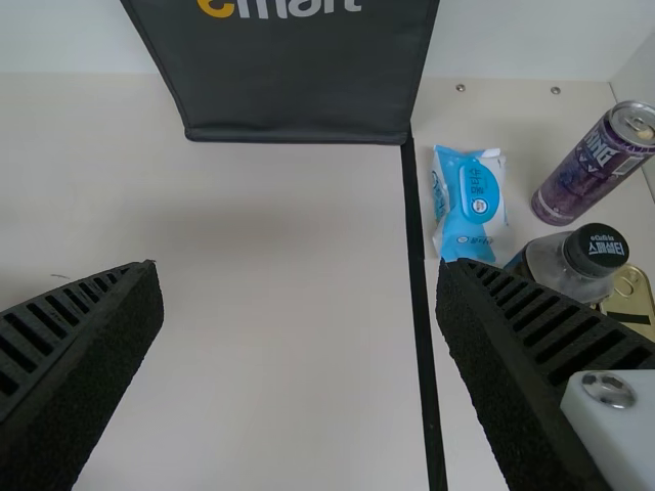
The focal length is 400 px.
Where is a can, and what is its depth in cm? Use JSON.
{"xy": [619, 142], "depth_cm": 35.6}
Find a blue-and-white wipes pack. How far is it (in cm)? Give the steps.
Location: (469, 179)
Edge pixels: (435, 206), (505, 205)
Span in pixels = √((505 − 435)² + (206 − 205)²) = 70 px
Real span ≈ 7.7 cm
Depth = focal length × real span ÷ span in pixels = 400 × 7.7 ÷ 70 = 44.0 cm
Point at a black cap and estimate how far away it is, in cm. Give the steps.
Location: (597, 250)
Edge pixels: (573, 267), (618, 233)
Span in pixels = √((618 − 573)² + (267 − 233)²) = 56 px
Real span ≈ 4.1 cm
Depth = focal length × real span ÷ span in pixels = 400 × 4.1 ÷ 56 = 29.3 cm
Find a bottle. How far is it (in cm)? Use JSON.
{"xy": [574, 263], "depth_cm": 30.4}
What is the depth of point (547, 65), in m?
0.584
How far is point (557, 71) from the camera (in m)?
0.590
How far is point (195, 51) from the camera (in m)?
0.415
